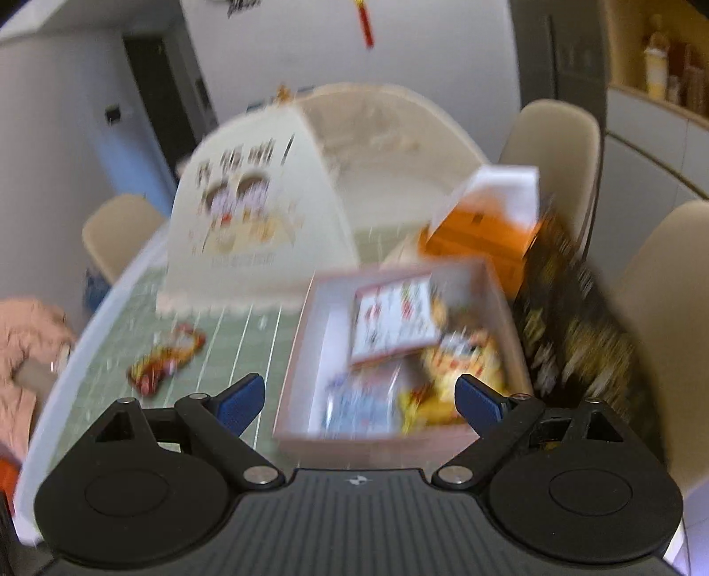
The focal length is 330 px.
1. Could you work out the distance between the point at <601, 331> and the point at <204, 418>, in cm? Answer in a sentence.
The direct distance between the point at <601, 331> and the point at <204, 418> works out to 19.6 cm.
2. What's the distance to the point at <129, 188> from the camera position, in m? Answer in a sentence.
Seen from the camera, the point at <129, 188> lies at a depth of 2.196 m.
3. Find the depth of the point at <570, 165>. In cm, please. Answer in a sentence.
The distance between the lens and the point at <570, 165> is 71.6 cm.
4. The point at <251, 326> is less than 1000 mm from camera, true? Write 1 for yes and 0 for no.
1
